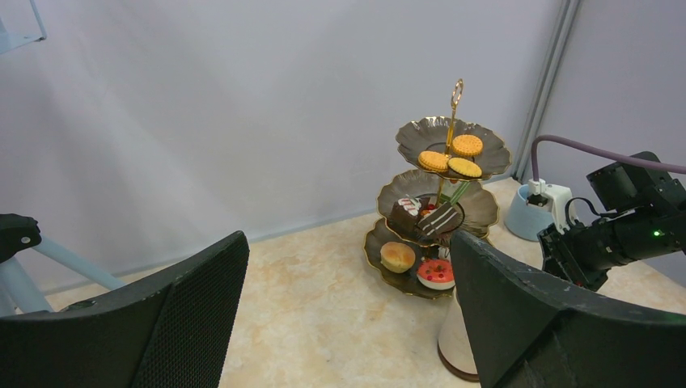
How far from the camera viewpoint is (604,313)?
64 millimetres

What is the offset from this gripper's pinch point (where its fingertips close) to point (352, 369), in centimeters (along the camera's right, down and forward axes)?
(0.5, 23.3, 35.2)

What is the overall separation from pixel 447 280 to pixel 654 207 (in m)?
0.300

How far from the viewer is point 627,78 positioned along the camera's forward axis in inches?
27.45

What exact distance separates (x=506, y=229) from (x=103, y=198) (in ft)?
2.608

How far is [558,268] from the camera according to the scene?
473 millimetres

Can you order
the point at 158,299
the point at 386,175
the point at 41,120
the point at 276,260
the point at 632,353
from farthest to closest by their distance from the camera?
the point at 386,175 → the point at 276,260 → the point at 41,120 → the point at 158,299 → the point at 632,353

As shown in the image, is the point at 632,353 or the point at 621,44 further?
the point at 621,44

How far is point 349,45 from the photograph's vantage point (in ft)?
2.084

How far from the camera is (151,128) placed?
57.8 cm

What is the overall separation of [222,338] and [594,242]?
18.45 inches

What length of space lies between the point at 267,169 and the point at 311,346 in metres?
0.344

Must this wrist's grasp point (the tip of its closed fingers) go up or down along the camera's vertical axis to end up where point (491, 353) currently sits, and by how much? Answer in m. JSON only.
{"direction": "down", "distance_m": 0.029}

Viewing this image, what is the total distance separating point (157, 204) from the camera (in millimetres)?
646

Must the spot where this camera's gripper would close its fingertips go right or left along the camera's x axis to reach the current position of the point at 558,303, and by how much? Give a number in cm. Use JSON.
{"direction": "right", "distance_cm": 4.5}

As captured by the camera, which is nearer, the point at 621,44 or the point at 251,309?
the point at 251,309

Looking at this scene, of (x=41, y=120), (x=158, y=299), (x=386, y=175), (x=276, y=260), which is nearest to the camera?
(x=158, y=299)

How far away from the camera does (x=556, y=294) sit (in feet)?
0.264

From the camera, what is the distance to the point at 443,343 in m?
0.500

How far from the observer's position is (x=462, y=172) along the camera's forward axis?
481 millimetres

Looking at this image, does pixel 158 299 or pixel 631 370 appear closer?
pixel 631 370

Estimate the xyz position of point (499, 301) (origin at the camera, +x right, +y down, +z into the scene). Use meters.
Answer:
(0.043, 0.031, 0.100)

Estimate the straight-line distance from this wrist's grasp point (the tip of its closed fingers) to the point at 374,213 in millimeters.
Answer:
671

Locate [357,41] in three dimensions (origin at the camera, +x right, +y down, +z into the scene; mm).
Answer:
(17, -279, 638)

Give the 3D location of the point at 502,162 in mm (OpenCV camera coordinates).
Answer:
(227, -47, 514)

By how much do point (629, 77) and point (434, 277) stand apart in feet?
1.872

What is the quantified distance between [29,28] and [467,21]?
693 mm
